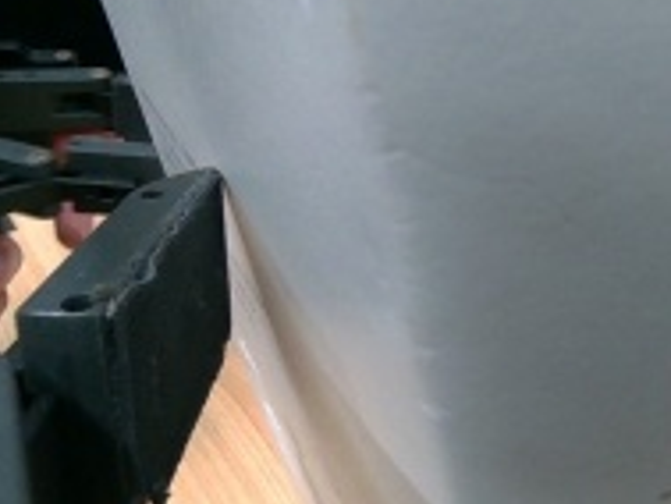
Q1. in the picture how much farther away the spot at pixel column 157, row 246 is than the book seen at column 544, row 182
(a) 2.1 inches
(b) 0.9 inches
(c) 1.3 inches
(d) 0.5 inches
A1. c

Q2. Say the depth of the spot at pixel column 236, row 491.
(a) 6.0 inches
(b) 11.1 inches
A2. b

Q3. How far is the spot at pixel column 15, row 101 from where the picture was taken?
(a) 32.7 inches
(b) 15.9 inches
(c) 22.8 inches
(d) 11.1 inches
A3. d

